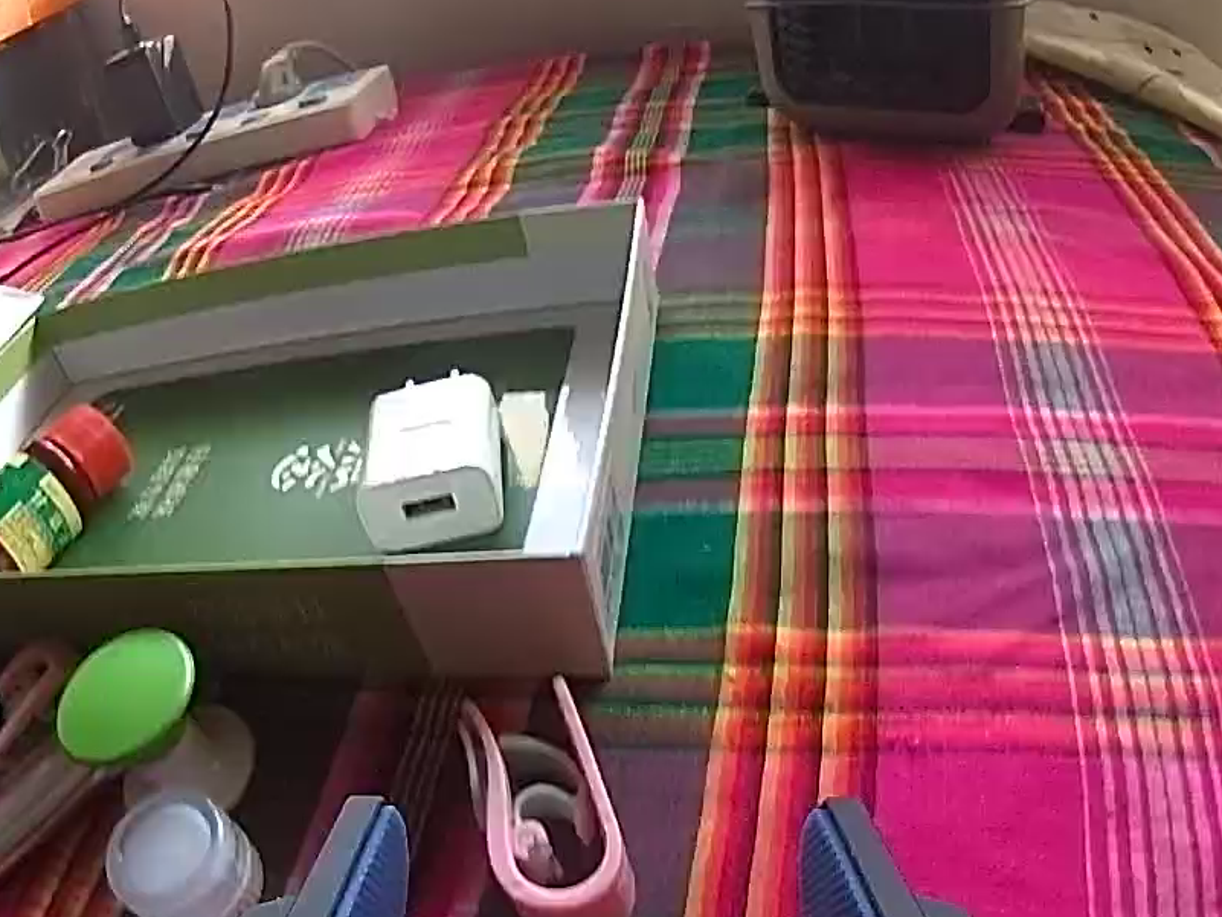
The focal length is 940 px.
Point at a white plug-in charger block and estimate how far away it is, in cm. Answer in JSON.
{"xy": [430, 464], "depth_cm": 21.3}
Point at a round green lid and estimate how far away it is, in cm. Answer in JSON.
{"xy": [125, 698], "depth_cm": 17.0}
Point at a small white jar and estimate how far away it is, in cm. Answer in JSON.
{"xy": [183, 865], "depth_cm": 15.5}
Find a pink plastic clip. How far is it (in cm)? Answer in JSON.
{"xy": [549, 827], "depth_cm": 16.0}
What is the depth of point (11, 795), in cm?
18.1
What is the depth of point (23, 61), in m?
0.584
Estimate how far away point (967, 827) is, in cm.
15.3
